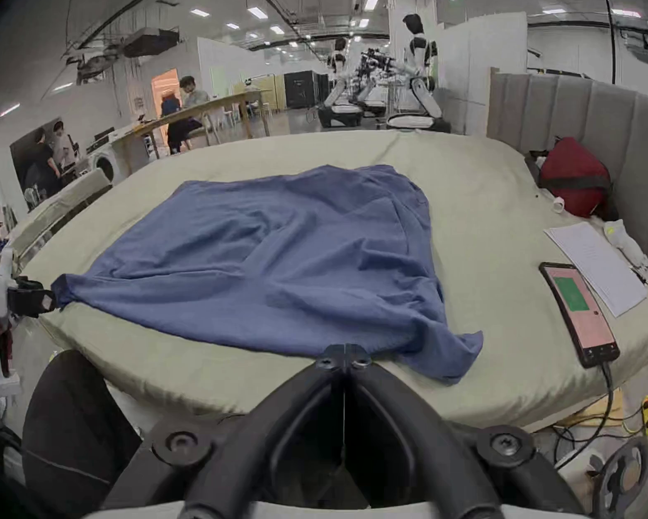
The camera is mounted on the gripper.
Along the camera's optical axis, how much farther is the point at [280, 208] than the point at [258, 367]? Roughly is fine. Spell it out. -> twenty centimetres
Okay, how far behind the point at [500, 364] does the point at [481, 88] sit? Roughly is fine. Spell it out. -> one hundred seventy-two centimetres
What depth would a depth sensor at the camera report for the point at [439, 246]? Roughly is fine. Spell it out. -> thirty centimetres
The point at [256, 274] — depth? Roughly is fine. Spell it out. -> twenty-six centimetres
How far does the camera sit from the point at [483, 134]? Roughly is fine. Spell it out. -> two hundred eighteen centimetres
